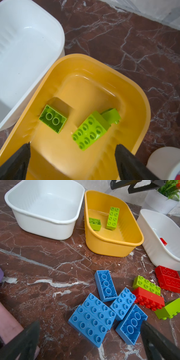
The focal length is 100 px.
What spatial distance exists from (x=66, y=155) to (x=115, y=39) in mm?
254

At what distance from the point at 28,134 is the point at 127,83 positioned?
0.20 m

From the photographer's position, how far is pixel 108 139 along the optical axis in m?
0.20

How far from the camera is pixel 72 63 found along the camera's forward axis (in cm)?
17.8

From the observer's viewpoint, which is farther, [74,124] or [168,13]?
[168,13]

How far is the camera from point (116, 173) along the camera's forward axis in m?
0.15

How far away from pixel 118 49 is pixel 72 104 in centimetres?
15.0

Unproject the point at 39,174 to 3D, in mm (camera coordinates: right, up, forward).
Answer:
(-101, -159, 186)

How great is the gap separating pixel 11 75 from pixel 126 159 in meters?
0.26

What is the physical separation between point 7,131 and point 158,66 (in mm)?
350

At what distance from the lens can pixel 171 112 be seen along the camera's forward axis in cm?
22.6

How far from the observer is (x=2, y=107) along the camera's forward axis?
0.20 meters

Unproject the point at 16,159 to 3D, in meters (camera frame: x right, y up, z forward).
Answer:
(-0.052, -0.047, 0.063)

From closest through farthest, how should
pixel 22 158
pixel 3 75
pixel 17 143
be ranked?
pixel 22 158
pixel 17 143
pixel 3 75

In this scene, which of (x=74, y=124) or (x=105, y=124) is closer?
(x=105, y=124)

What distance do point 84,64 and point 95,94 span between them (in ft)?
0.21

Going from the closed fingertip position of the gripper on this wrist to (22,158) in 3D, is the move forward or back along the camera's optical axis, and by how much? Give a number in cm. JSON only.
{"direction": "back", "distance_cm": 2.2}

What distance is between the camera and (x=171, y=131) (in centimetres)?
22.2

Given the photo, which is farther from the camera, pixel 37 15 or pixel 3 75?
pixel 3 75

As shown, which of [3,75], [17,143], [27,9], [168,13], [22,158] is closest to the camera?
[22,158]

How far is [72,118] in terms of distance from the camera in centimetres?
20.7

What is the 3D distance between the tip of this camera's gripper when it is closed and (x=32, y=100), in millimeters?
97

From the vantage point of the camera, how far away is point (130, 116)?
18.9 cm

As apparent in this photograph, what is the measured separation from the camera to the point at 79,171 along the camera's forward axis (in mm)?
195

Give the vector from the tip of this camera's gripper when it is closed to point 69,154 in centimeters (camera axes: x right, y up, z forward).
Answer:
(-2.3, -7.0, 10.6)

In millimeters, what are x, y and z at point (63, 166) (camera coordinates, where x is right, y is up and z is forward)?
(-54, -142, 194)

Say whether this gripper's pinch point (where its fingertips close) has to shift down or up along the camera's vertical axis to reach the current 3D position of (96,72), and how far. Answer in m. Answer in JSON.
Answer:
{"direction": "up", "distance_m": 0.080}
